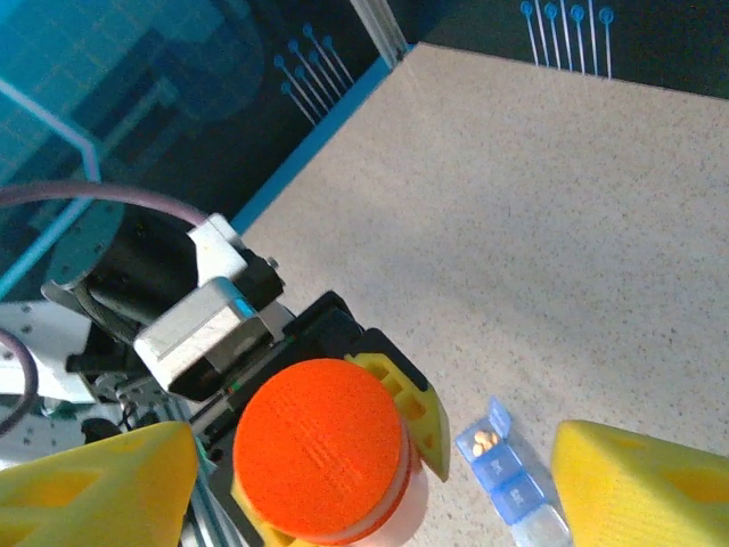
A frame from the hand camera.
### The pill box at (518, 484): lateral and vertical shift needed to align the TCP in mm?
right 128 millimetres and down 253 millimetres

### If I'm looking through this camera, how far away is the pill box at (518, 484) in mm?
378 millimetres

